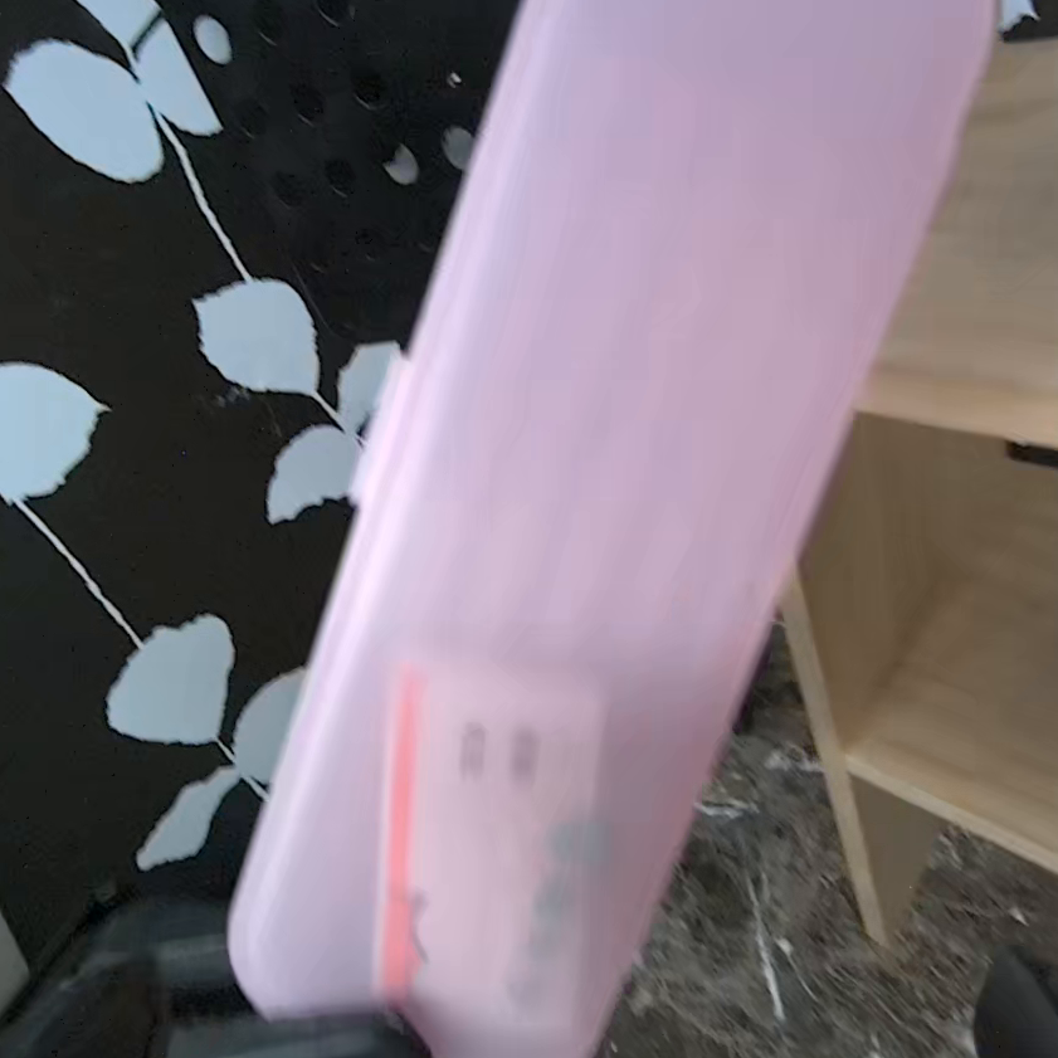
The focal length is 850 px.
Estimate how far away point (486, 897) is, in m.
0.149
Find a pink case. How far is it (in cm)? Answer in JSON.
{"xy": [760, 5], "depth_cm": 11.4}
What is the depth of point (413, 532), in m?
0.128
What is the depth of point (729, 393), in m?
0.127
